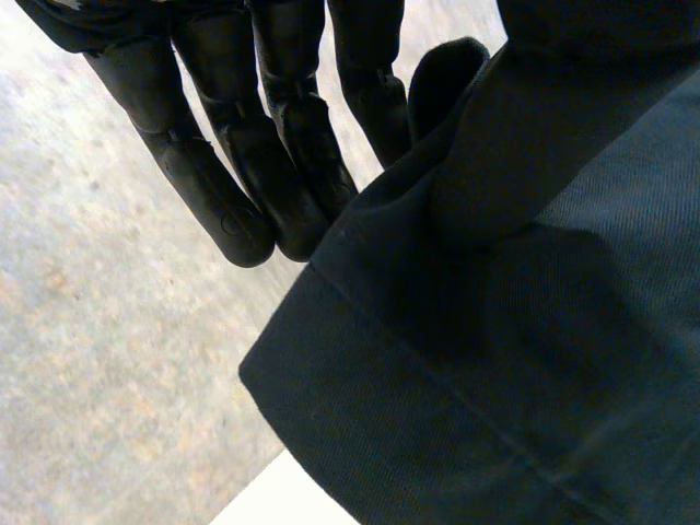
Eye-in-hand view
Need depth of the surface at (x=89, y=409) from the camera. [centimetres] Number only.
58.2
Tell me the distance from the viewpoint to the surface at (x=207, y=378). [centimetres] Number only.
64.2
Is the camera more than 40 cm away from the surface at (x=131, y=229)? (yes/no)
yes
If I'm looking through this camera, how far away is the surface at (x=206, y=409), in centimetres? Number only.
63.8
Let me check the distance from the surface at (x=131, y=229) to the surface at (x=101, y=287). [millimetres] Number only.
92
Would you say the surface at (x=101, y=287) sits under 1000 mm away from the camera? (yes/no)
yes
